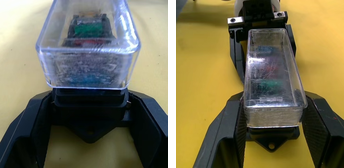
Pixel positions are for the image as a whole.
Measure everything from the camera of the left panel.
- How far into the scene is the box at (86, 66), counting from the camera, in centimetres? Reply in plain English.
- The box at (86, 66) has a depth from the camera of 6.4 centimetres.
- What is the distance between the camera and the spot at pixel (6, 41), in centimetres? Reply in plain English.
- The spot at pixel (6, 41) appears at a camera distance of 16.6 centimetres.
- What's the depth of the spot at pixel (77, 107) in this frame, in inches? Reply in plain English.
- The spot at pixel (77, 107) appears at a camera distance of 2.8 inches.
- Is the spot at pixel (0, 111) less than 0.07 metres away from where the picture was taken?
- No
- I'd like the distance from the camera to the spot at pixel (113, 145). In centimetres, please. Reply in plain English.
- The estimated depth of the spot at pixel (113, 145) from the camera is 8.5 centimetres.
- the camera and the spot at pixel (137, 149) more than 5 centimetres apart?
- Yes
